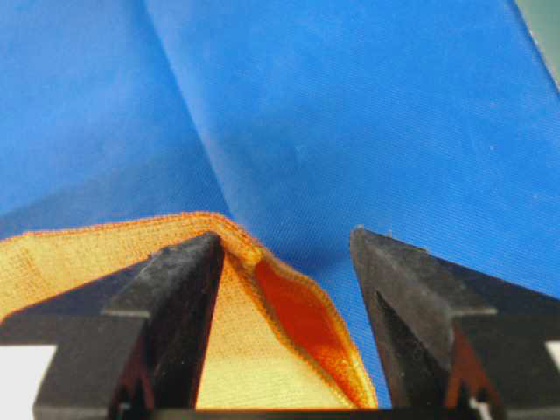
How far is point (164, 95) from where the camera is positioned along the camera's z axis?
26.8 cm

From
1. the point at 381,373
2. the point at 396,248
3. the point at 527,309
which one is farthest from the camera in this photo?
the point at 381,373

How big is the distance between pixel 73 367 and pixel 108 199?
186 mm

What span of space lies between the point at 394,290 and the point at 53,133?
19.6cm

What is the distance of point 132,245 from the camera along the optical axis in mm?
175

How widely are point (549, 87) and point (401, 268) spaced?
21.3 centimetres

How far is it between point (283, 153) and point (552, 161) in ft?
0.422

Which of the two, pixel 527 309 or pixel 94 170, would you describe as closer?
pixel 527 309

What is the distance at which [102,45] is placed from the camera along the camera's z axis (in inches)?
10.78

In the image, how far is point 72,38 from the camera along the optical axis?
0.897ft

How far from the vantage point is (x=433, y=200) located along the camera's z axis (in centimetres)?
26.2

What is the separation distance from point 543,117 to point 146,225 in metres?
0.206

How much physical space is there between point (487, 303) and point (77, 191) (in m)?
0.204

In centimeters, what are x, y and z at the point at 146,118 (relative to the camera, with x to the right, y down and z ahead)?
(-6.0, -4.6, 26.5)

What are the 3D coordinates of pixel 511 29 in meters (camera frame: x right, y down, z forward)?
(0.120, -0.097, 0.291)

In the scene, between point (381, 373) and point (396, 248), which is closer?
point (396, 248)

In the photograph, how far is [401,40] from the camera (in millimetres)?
285

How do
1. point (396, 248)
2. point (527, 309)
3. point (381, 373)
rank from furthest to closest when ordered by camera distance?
1. point (381, 373)
2. point (396, 248)
3. point (527, 309)

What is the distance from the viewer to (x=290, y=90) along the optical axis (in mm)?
273

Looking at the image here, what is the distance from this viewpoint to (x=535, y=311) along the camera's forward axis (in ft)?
0.291

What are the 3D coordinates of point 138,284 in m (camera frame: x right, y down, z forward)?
(-0.025, 0.012, 0.104)

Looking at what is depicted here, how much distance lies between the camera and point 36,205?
250mm

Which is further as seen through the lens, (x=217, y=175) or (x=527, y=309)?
(x=217, y=175)
